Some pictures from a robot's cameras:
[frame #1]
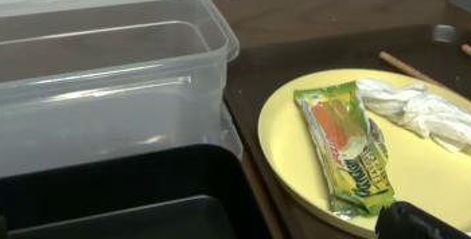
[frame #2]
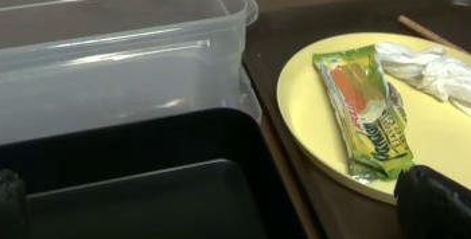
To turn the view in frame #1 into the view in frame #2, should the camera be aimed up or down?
down
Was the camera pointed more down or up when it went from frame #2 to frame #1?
up
